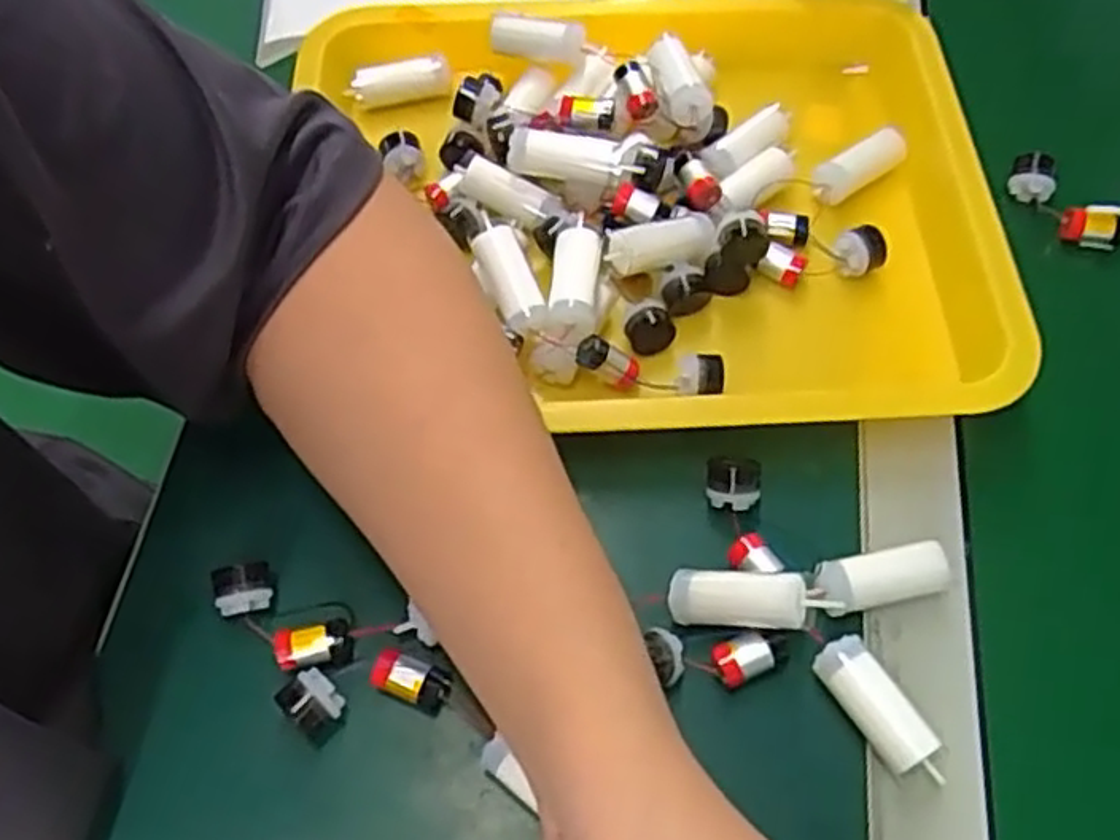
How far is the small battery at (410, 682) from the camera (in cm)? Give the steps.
Opposite edges: (373, 663), (448, 698)
Actual span ≈ 3.1 cm
Span in pixels = √((448 − 373)² + (698 − 663)²) = 83 px
Focal length ≈ 960 px
Distance = focal length × actual span ÷ span in pixels = 960 × 3.1 ÷ 83 = 35.9 cm
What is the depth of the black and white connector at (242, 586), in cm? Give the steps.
Opposite edges: (212, 589), (275, 589)
Actual span ≈ 2.4 cm
Span in pixels = 275 − 212 = 63 px
Distance = focal length × actual span ÷ span in pixels = 960 × 2.4 ÷ 63 = 36.6 cm
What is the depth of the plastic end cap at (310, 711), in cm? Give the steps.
Opposite edges: (289, 679), (338, 728)
Actual span ≈ 2.6 cm
Span in pixels = √((338 − 289)² + (728 − 679)²) = 69 px
Distance = focal length × actual span ÷ span in pixels = 960 × 2.6 ÷ 69 = 36.2 cm
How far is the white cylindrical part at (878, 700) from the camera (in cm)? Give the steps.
Opposite edges: (829, 642), (939, 786)
Actual span ≈ 6.6 cm
Span in pixels = √((939 − 829)² + (786 − 642)²) = 181 px
Distance = focal length × actual span ÷ span in pixels = 960 × 6.6 ÷ 181 = 35.0 cm
